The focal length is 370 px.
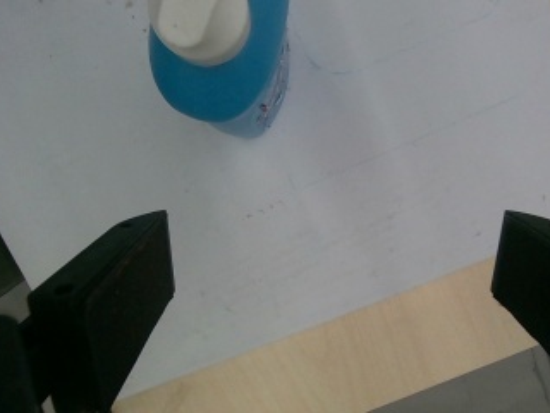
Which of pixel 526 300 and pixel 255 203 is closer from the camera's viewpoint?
pixel 526 300

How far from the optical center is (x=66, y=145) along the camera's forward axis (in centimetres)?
32.1

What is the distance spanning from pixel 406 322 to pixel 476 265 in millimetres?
82

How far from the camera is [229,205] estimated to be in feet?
1.067

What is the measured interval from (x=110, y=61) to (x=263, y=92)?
0.202 meters

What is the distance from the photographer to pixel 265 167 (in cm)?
31.9

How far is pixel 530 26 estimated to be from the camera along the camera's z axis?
11.55 inches

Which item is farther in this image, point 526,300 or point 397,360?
point 397,360

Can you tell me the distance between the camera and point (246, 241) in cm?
33.0

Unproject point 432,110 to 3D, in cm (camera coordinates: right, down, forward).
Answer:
(13.3, -8.1, 30.7)

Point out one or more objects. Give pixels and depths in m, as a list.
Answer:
- bottle (224, 66): 0.146 m

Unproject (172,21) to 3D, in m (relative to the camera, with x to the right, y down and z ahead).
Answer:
(-0.033, -0.061, 0.124)

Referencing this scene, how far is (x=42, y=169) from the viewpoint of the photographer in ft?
1.068

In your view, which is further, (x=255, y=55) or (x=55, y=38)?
(x=55, y=38)

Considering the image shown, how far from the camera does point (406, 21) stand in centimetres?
29.6

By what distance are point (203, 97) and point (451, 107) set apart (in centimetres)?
23.7

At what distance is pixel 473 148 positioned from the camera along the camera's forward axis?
31.1 centimetres

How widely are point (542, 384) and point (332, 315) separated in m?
1.092
